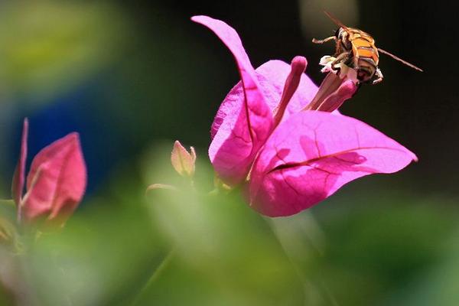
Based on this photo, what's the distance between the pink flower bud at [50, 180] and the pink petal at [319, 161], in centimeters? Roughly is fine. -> 5 cm
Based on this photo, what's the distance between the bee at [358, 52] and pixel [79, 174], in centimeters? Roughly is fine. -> 8 cm
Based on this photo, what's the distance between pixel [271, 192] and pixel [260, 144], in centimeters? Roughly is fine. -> 1 cm
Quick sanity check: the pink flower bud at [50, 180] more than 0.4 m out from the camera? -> No
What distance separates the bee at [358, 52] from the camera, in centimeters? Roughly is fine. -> 26 cm
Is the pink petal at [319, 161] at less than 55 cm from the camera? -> Yes
